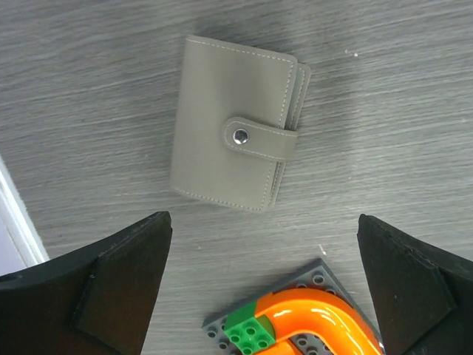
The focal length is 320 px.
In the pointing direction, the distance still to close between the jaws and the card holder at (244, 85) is 8.4 centimeters.
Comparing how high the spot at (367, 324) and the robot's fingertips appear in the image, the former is lower.
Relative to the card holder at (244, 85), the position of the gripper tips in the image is lower.
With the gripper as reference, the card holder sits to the left.
